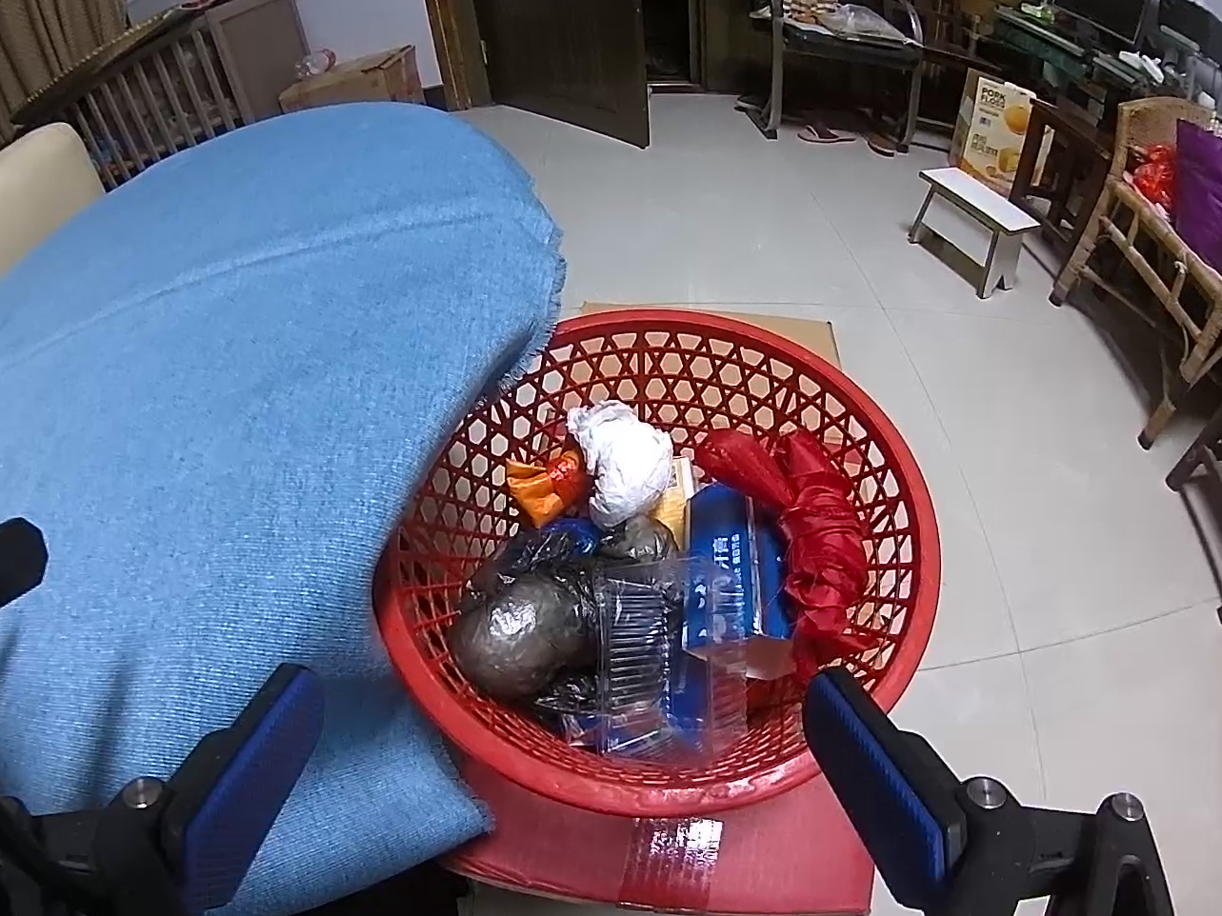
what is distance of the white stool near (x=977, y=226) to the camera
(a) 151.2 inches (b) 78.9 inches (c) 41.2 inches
(c) 41.2 inches
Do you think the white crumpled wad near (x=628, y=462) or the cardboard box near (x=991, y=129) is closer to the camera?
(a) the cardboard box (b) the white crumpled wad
(b) the white crumpled wad
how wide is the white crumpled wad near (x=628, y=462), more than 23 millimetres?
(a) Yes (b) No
(a) Yes
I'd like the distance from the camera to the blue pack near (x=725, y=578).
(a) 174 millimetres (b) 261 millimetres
(b) 261 millimetres
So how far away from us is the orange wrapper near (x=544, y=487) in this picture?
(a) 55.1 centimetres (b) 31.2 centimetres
(b) 31.2 centimetres
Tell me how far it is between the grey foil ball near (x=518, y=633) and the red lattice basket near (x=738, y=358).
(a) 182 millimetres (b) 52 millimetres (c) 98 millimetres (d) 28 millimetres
(a) 182 millimetres
